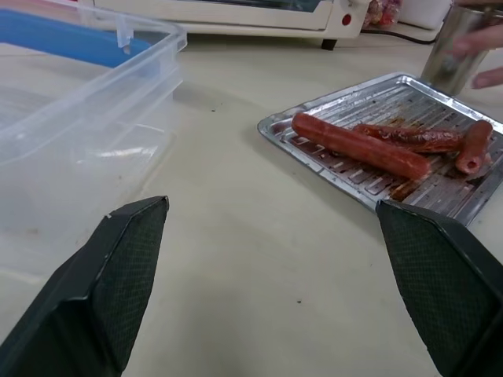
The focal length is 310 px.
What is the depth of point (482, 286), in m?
0.06
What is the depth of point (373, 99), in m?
0.30
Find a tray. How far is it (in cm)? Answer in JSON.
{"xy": [397, 100], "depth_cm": 31.3}
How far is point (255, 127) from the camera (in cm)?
23.8
